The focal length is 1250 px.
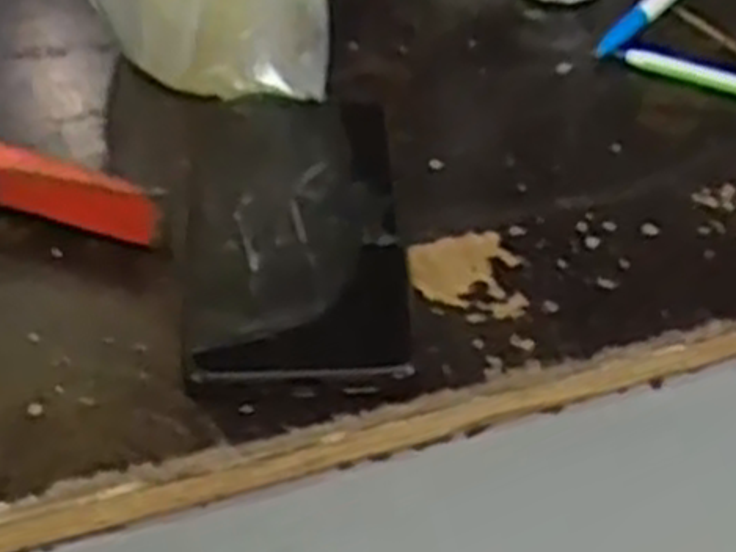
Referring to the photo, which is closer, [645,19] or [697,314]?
[697,314]

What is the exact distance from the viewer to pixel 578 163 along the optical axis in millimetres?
515

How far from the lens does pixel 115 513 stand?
1.248 feet

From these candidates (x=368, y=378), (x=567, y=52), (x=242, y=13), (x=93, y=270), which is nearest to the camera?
(x=368, y=378)

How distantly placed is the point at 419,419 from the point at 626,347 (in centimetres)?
7.8

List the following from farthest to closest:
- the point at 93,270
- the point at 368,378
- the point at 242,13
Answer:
the point at 242,13 > the point at 93,270 > the point at 368,378

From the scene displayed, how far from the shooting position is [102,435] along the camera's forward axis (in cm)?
39.1

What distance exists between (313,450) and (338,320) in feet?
0.74

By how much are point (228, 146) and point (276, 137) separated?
2.1cm

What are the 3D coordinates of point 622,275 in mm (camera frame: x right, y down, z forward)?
(94, 0, 458)

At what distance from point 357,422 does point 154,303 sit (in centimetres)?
8.8

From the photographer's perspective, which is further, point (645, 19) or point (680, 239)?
point (645, 19)

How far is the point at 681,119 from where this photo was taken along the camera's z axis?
0.54 meters

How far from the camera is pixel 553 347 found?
424mm

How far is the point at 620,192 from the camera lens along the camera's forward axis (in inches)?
19.61

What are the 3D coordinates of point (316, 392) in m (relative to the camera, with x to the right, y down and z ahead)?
(-0.016, 0.037, 0.400)

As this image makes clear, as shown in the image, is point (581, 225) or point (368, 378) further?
point (581, 225)

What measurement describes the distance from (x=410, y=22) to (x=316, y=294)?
0.14 metres

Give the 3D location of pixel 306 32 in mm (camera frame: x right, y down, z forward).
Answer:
(-24, -97, 509)

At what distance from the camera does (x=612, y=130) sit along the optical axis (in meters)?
0.54

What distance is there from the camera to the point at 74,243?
46.4 cm

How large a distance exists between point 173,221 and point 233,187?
93 mm

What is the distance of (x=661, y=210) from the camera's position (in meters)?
0.49
